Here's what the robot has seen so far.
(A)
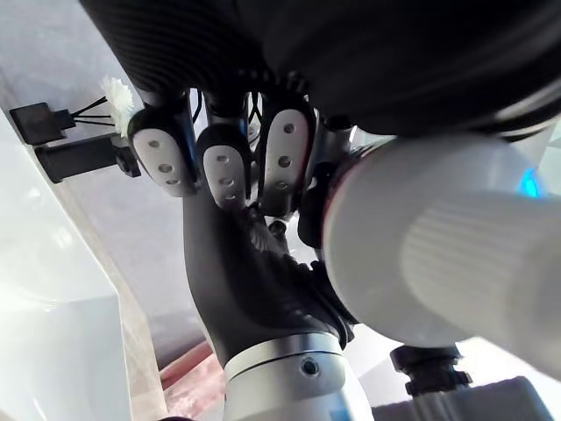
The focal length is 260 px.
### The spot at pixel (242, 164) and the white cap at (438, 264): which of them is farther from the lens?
The spot at pixel (242, 164)

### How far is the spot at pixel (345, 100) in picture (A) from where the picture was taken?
Approx. 0.064 m

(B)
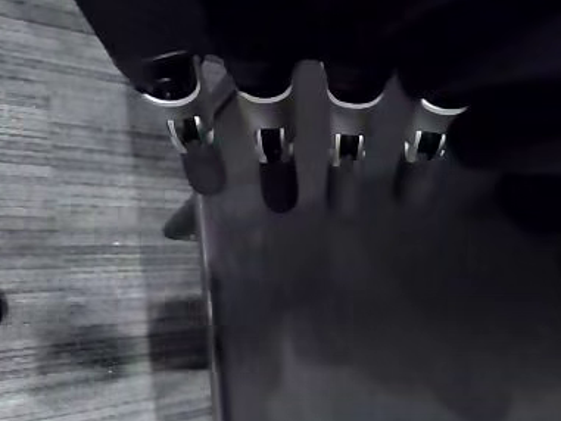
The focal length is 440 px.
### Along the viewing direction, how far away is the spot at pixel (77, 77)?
Approx. 0.618 m

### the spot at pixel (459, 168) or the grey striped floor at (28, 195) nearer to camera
The spot at pixel (459, 168)

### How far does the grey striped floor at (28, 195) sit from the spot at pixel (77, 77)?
Approx. 0.155 m

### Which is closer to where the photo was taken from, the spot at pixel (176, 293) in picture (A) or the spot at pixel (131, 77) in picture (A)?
The spot at pixel (131, 77) in picture (A)

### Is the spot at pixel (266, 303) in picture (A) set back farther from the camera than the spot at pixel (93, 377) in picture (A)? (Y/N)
N

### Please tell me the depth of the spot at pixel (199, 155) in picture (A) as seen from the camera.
Approx. 0.097 m

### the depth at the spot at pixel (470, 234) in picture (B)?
Approx. 0.163 m

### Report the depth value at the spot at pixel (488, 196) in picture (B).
Approx. 0.156 m

